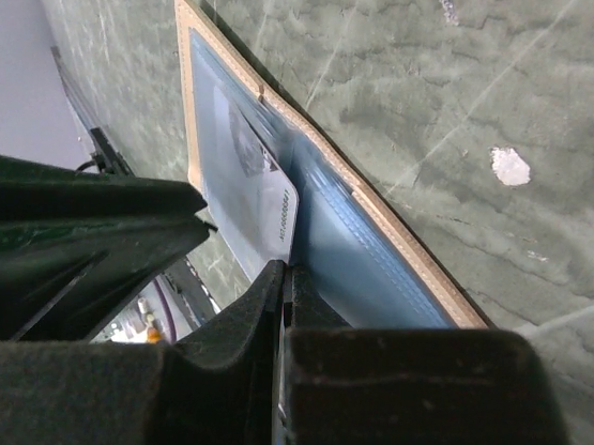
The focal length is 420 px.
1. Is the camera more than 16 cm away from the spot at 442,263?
no
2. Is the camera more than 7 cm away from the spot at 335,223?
yes
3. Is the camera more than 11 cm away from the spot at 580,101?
no
